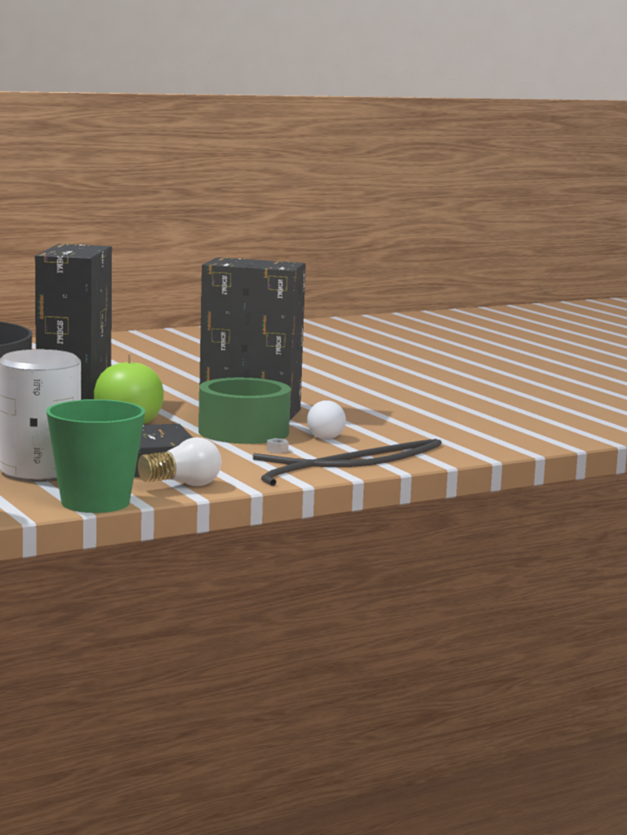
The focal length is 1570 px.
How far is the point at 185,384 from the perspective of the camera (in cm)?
184.8

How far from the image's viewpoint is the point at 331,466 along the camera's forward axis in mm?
1514

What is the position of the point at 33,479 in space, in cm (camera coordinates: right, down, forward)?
(-25.4, 5.6, 142.8)

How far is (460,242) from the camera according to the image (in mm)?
2413

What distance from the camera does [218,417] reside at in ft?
5.22

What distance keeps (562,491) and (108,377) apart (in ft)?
3.96

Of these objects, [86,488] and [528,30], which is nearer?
[86,488]

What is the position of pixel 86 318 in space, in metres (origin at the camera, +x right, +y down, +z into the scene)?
(-0.236, -0.103, 1.632)

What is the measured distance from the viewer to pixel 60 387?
1.42 meters

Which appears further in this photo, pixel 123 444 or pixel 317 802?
pixel 317 802

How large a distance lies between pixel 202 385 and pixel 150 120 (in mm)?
613

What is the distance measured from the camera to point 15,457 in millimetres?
1427

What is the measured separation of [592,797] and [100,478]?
1.52 metres

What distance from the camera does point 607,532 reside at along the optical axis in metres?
2.71

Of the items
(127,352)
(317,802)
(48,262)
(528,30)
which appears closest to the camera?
(48,262)

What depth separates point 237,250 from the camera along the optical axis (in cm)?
221.9

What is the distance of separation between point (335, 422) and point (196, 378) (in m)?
0.33

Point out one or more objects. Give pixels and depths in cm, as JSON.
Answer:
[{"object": "cup", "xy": [95, 452], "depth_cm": 132.5}]
